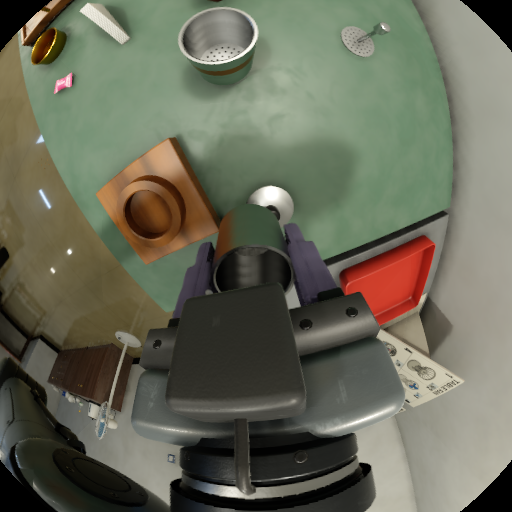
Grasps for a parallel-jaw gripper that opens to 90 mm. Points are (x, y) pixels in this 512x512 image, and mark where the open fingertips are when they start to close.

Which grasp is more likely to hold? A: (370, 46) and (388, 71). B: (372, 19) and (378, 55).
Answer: B

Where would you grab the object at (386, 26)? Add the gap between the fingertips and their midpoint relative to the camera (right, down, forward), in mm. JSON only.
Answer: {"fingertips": [[360, 22], [380, 46]], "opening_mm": 35, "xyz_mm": [122, -236, 84]}

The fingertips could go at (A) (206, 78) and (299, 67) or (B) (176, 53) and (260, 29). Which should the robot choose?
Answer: B

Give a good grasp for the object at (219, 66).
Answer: [[175, 61], [267, 41]]

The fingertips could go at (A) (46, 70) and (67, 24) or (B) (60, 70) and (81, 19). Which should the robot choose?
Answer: A

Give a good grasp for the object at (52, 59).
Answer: [[40, 72], [66, 23]]

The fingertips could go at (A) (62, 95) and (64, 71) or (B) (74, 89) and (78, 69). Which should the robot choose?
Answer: A

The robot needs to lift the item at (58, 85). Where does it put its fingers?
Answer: [[63, 96], [66, 71]]

